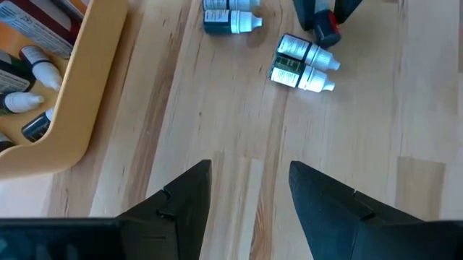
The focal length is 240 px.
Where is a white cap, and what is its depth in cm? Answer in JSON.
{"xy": [22, 102], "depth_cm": 19.7}
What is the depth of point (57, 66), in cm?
21.3
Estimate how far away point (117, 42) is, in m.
0.21
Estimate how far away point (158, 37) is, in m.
0.21
